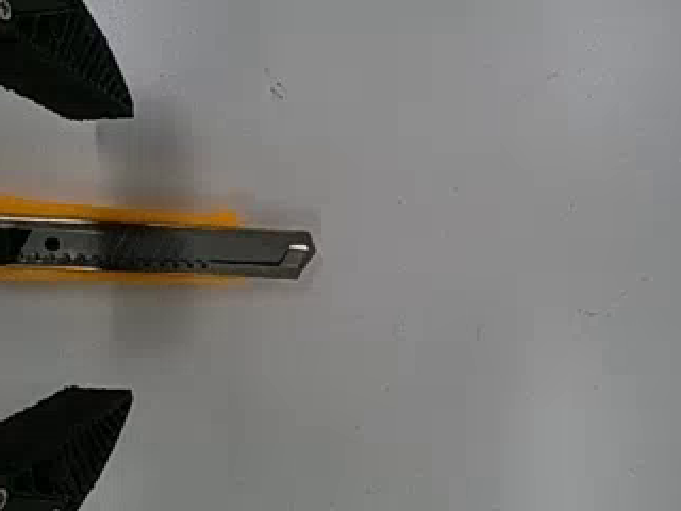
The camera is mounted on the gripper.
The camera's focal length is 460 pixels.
- Of point column 147, row 452 and point column 584, row 433, which lies nearer to the camera? Use a full sentence.
- In the depth comparison of point column 147, row 452 and point column 584, row 433, the closer one is point column 147, row 452.
- Is the cutter at column 173, row 245 nearer than 37 cm to the camera or not? (yes/no)
- Yes
- How far is point column 454, row 47 away from the cutter at column 173, row 245? Use a full sentence.
- The actual distance between point column 454, row 47 and the cutter at column 173, row 245 is close to 14.5 cm.
